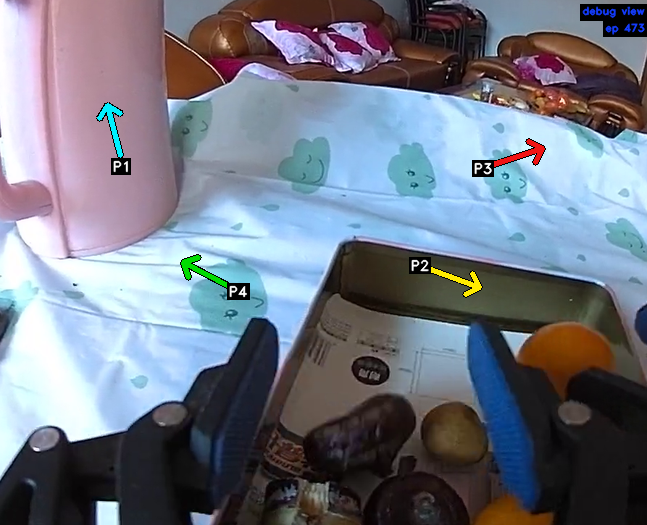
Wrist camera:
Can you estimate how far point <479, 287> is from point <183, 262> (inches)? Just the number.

6.9

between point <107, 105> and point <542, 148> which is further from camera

point <542, 148>

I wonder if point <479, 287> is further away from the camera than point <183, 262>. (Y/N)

N

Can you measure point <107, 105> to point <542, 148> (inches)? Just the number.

15.4

